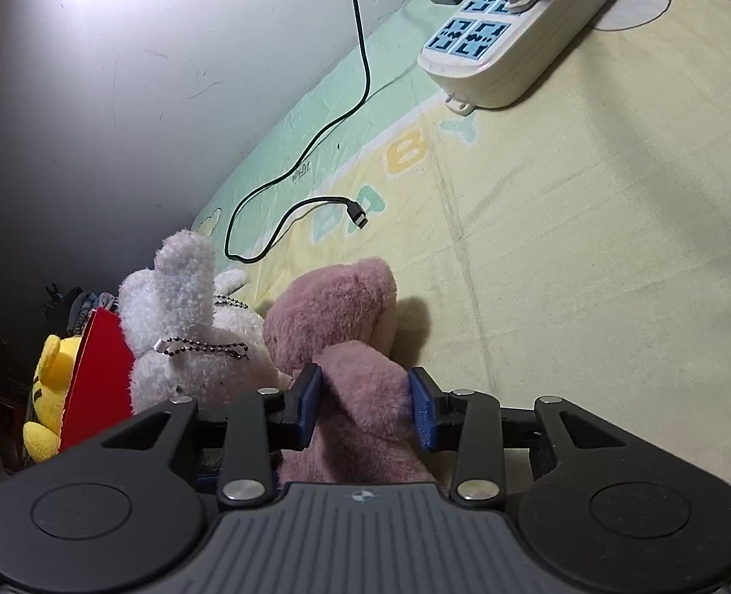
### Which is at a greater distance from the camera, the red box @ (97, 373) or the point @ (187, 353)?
Farther: the red box

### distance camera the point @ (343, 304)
It's roughly 15.3 centimetres from the lens.

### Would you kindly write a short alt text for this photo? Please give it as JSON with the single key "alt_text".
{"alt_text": "A gripper with two blue-tipped fingers reaches toward plush toys on a pale printed sheet, with a black cable and a white power strip further back."}

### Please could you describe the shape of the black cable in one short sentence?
It is long and thin, and bends around in a U-shaped curve near its plug end.

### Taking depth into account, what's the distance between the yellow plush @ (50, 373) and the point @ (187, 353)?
approx 15.5 centimetres

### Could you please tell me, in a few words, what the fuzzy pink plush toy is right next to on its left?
A fluffy white plush toy

